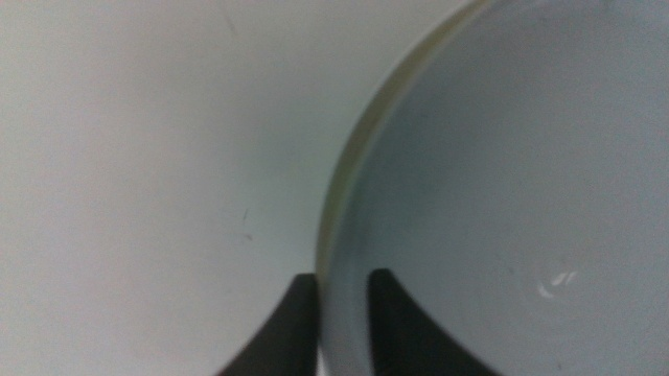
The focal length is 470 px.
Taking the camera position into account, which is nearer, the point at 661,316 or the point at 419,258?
the point at 419,258

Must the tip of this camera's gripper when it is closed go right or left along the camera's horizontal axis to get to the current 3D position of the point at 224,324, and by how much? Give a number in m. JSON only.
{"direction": "left", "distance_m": 0.041}

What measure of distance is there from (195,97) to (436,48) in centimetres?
7.8

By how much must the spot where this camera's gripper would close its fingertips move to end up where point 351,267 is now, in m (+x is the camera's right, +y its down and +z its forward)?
(0.002, -0.006, 0.031)

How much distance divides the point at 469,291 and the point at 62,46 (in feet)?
0.49

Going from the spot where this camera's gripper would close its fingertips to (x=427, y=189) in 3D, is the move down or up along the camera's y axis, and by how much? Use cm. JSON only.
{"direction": "up", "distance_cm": 3.1}

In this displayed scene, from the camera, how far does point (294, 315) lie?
0.09m

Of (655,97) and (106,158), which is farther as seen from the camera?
(655,97)

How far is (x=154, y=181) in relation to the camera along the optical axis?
0.15 m

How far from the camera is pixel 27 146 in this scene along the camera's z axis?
14.2cm

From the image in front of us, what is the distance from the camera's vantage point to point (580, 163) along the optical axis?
0.17 meters

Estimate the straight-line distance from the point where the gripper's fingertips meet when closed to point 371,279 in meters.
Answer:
0.01

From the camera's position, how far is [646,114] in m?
0.17

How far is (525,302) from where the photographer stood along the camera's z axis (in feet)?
0.55

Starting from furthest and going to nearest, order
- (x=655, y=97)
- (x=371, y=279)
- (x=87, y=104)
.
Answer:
(x=655, y=97)
(x=87, y=104)
(x=371, y=279)

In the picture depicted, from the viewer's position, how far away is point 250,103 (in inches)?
5.96

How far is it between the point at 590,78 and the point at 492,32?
3.9cm

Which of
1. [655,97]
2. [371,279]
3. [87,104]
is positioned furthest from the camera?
[655,97]

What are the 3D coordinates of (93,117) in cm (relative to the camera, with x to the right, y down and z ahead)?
(-7.3, -2.1, 14.4)

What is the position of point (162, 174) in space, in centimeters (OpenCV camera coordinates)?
(-5.4, -0.4, 15.0)

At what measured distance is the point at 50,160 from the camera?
0.14 meters

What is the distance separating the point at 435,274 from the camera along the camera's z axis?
6.27 inches

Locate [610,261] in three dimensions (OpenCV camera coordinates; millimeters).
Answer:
(101, 27, 174)

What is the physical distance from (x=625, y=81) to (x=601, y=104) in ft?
0.04

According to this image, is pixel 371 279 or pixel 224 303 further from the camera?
pixel 224 303

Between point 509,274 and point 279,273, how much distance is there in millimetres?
79
